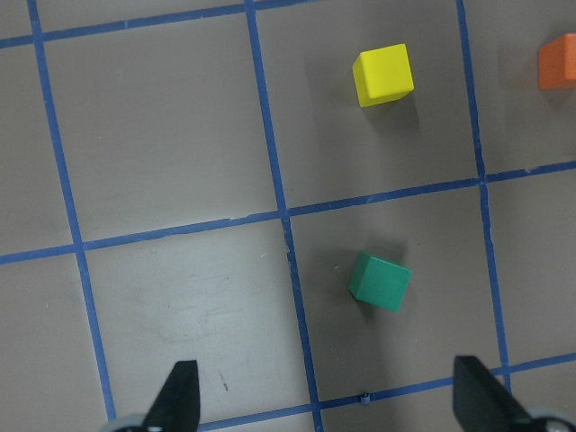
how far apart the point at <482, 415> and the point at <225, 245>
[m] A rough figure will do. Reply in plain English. The Euclidean distance from the point at <482, 415> to the point at <225, 245> measures 0.39 metres.
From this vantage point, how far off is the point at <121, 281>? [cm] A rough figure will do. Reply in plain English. From the lens, the point at <121, 281> is about 48 centimetres away.
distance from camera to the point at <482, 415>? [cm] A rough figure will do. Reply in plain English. The camera sees the point at <482, 415> at a depth of 12 centimetres.
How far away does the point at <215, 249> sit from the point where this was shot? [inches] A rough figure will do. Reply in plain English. The point at <215, 249> lies at roughly 19 inches from the camera.
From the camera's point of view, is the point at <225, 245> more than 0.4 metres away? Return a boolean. True
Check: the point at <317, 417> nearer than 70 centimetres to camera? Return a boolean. True
